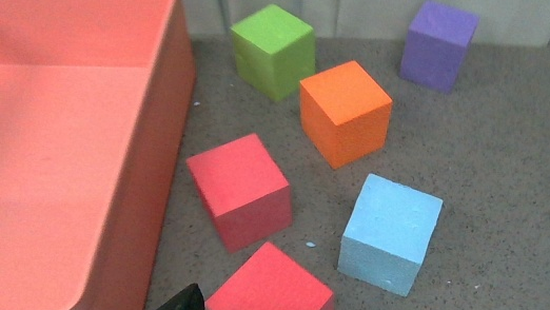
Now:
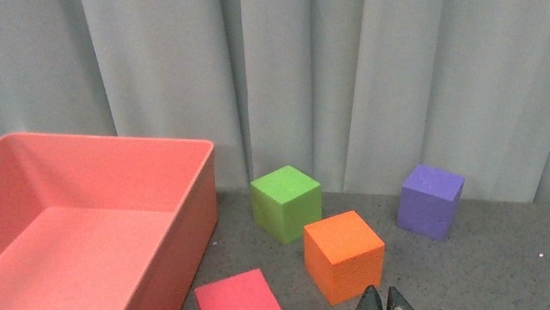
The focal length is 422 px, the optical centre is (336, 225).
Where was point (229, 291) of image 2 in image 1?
[225, 160]
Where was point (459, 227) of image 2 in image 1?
[467, 77]
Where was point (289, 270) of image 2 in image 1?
[284, 131]
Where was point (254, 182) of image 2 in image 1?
[235, 27]
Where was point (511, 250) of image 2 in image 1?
[521, 102]
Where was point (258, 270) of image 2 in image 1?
[254, 135]
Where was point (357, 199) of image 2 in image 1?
[353, 45]
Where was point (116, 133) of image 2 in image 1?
out of view
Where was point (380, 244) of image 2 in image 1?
[388, 101]
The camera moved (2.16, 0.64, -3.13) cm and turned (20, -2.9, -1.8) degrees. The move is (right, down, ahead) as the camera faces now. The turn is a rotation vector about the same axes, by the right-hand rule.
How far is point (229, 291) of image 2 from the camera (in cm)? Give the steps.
In image 1: (225, 160)
Lens distortion: small
Without the rotation = (225, 160) rotated by (-20, 2.9, 1.8) degrees = (247, 306)
Disparity in x = 247 - 229 = 18 px
Pixels from centre = 247 - 336 = -89 px
Depth = (focal length * move right - pixels from centre * move ahead) / disparity = (422 * 2.16 - (-89) * (-3.13)) / 18 = (911.52 - 278.57) / 18 = 632.95 / 18 = 35.2 cm
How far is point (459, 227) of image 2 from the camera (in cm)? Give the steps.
In image 1: (467, 77)
Lens distortion: small
Without the rotation = (467, 77) rotated by (-20, 2.9, 1.8) degrees = (485, 233)
Disparity in x = 485 - 459 = 26 px
Pixels from centre = 485 - 336 = 149 px
Depth = (focal length * move right - pixels from centre * move ahead) / disparity = (422 * 2.16 - 149 * (-3.13)) / 26 = (911.52 - (-466.37)) / 26 = 1377.89 / 26 = 53.0 cm
